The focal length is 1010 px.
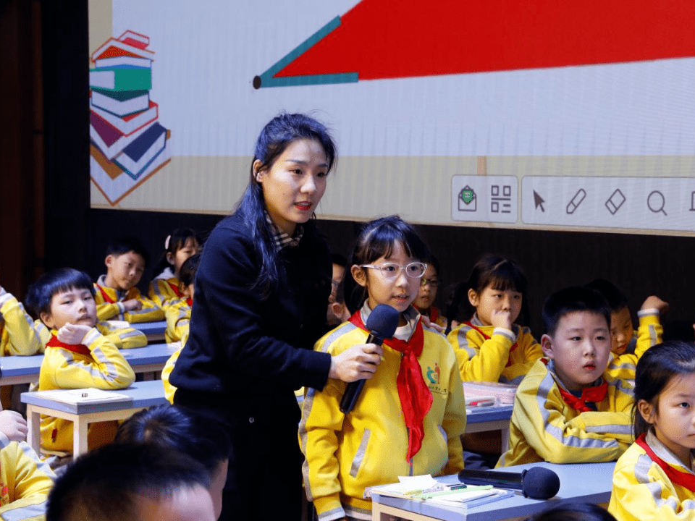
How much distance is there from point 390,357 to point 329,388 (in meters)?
0.20

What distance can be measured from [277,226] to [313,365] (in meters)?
0.31

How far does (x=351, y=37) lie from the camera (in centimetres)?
444

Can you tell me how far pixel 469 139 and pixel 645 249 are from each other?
3.36ft

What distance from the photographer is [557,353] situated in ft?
9.28

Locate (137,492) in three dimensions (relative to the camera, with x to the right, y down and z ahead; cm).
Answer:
(-18, 20, 86)

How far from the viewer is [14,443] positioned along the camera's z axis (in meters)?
2.39

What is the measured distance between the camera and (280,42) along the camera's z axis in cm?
477

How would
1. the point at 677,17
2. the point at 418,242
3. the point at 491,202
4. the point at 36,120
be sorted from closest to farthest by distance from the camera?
the point at 418,242, the point at 677,17, the point at 491,202, the point at 36,120

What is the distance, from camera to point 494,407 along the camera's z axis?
10.9 feet

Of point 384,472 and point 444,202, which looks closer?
point 384,472

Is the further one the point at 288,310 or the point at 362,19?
the point at 362,19

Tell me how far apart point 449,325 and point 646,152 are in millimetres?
1283

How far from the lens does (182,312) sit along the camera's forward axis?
5.13 m

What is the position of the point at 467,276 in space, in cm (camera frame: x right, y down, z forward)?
(61, 8, 511)

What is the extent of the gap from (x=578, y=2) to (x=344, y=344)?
1.85 meters

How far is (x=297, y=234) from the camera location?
7.21 feet

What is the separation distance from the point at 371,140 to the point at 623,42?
4.15 ft

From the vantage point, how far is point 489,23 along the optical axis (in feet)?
12.9

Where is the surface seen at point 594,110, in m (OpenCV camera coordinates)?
(0.90, -0.54, 3.66)

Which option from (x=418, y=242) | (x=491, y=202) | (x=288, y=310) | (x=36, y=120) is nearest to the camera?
(x=288, y=310)

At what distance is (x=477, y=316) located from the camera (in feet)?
13.4
